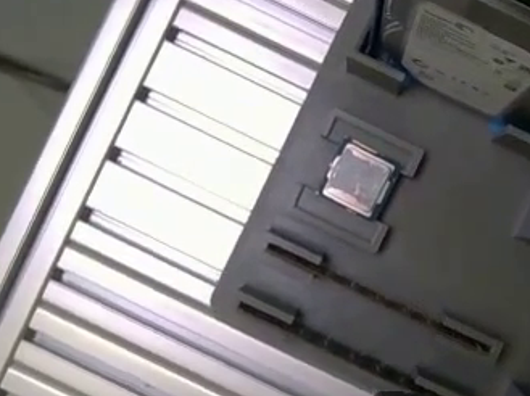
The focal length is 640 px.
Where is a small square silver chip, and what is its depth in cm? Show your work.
Location: (361, 177)
Opposite edges: (330, 165), (387, 193)
Size in the image = sqrt((387 - 330)^2 + (193 - 165)^2) = 64 px
Actual size: about 3.6 cm
Depth = focal length * actual size / size in the image = 640 * 3.6 / 64 = 36.0 cm
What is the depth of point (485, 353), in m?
0.352
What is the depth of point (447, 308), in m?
0.367
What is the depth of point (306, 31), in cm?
37.3
